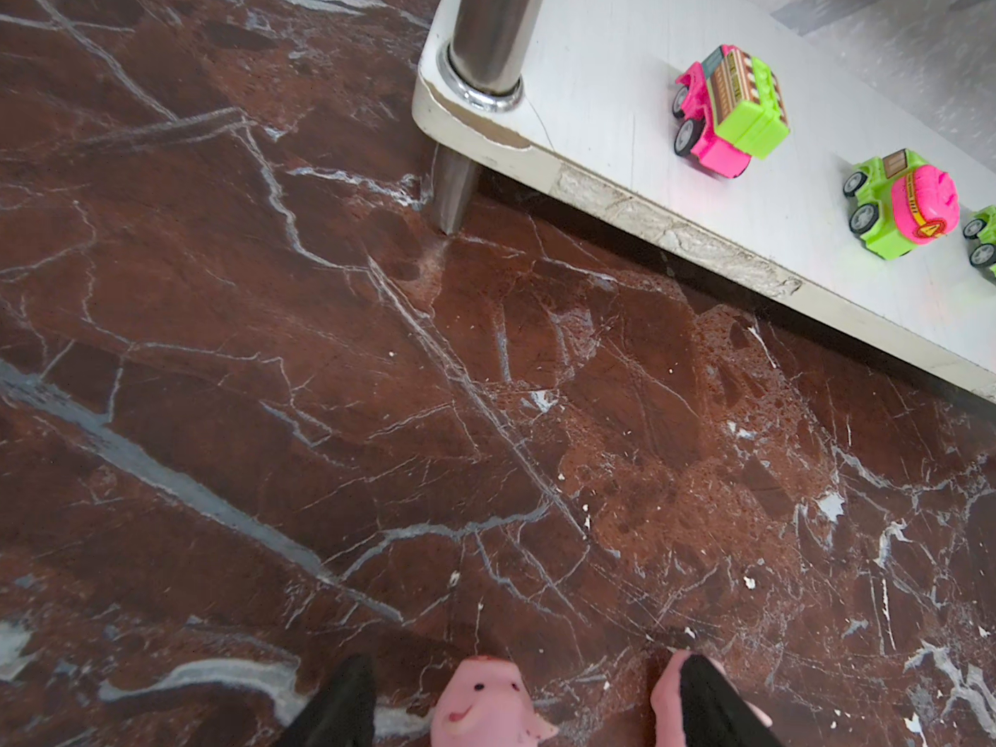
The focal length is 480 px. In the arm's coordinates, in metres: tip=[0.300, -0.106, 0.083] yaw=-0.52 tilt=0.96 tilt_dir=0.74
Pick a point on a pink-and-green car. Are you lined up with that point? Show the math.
Pink-and-green car: pixel (727, 104)
Spot straight below the gripper: (446, 675)
Gap right in the picture ≈ 0.070 m
Gap up in the picture ≈ 0.175 m
Picture right, in the arm's axes = (cos(yaw), sin(yaw)) = (cos(-0.52), sin(-0.52)) = (0.868, -0.497)
Picture up, in the arm's axes = (-sin(yaw), cos(yaw)) = (0.497, 0.868)
Move = gap right × picture right + gap up × picture up = 0.070 × (0.868, -0.497) + 0.175 × (0.497, 0.868) = (0.148, 0.117) m
New position = tip + move = (0.300, -0.106) + (0.148, 0.117) = (0.448, 0.011) m
Length of the move = √(0.148² + 0.117²) = 0.189 m
Lined up (within 0.02 m)? 0.189 ≥ 0.02, so no
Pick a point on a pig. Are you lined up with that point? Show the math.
Pig: pixel (491, 728)
Spot straight below the gripper: (446, 675)
Gap right in the picture ≈ 0.009 m
Gap up in the picture ≈ -0.012 m
Picture right, in the arm's axes = (cos(yaw), sin(yaw)) = (cos(-0.52), sin(-0.52)) = (0.868, -0.497)
Picture up, in the arm's axes = (-sin(yaw), cos(yaw)) = (0.497, 0.868)
Move = gap right × picture right + gap up × picture up = 0.009 × (0.868, -0.497) + (-0.012) × (0.497, 0.868) = (0.002, -0.015) m
New position = tip + move = (0.300, -0.106) + (0.002, -0.015) = (0.302, -0.121) m
Length of the move = √(0.002² + (-0.015)²) = 0.015 m
Lined up (within 0.02 m)? 0.015 < 0.02, so yes
